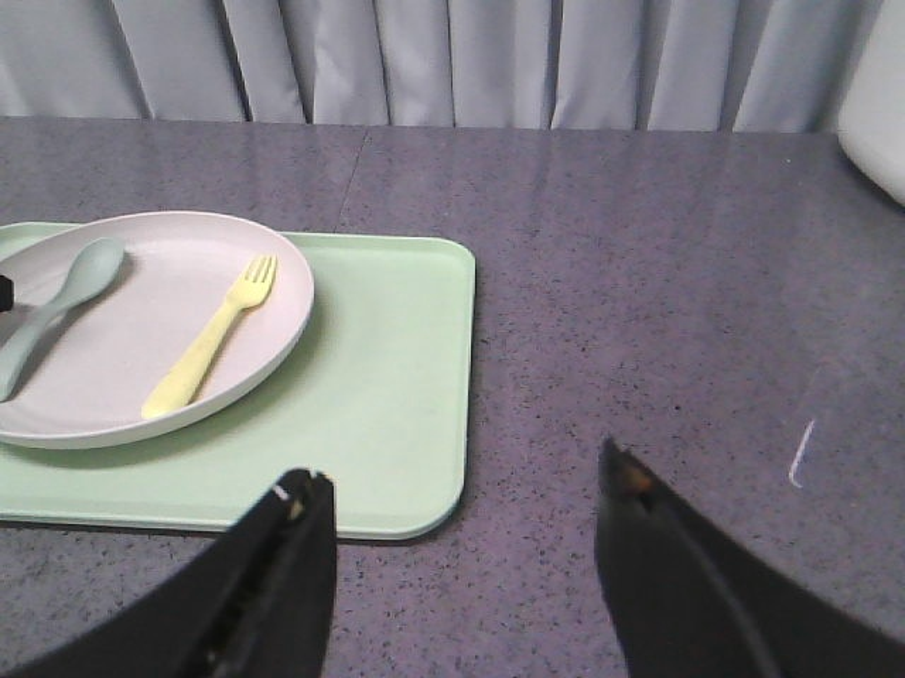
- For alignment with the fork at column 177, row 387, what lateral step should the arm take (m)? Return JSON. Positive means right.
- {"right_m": -0.160}
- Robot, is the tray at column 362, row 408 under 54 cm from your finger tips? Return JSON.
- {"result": true}
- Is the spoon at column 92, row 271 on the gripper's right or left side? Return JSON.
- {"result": "left"}
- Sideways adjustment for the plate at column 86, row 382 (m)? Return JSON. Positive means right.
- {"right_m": -0.222}
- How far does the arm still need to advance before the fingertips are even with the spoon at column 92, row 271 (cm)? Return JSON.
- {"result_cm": 36.7}
